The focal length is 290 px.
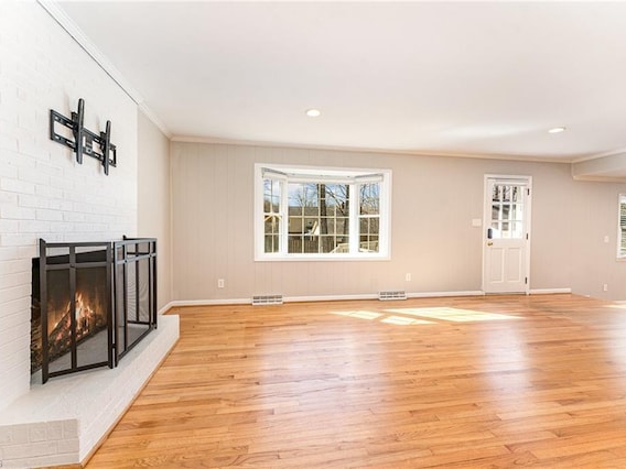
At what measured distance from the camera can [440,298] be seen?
476 cm

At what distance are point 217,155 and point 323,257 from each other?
84.7 inches

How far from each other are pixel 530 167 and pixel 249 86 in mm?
5059

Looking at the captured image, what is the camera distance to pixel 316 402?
186 centimetres

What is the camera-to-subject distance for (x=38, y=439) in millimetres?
1279

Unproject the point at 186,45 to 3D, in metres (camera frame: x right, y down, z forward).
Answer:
(-0.86, -1.29, 1.98)

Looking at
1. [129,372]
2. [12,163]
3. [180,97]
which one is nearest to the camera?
[12,163]

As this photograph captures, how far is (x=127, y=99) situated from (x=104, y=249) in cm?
157

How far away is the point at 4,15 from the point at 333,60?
180cm

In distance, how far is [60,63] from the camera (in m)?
1.74

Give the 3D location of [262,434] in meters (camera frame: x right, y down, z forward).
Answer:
(-0.27, 1.07, 1.56)

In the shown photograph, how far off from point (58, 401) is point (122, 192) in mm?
1697

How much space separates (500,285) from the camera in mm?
5080

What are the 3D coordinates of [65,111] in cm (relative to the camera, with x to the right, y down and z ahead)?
(-154, -77, 179)

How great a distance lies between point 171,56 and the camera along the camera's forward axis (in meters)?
2.11

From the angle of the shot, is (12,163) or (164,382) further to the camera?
(164,382)

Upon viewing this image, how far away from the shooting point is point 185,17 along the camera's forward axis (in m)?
1.71

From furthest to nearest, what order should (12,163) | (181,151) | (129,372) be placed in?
(181,151), (129,372), (12,163)

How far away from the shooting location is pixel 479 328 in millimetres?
3341

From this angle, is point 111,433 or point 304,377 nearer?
point 111,433

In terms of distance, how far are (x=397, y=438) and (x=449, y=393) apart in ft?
2.15

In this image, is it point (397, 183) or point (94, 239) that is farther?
point (397, 183)

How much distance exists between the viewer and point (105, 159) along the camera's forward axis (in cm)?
221
